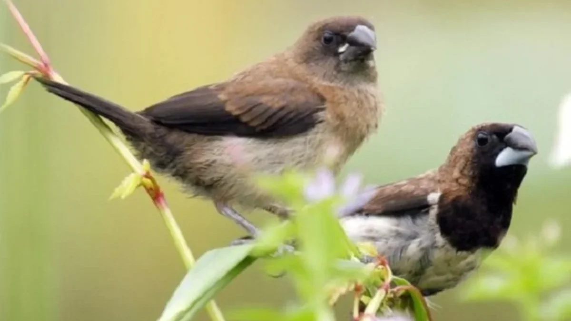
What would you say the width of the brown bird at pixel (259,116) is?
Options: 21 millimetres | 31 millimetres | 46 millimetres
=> 46 millimetres
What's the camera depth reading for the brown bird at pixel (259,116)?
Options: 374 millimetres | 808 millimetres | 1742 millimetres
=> 374 millimetres
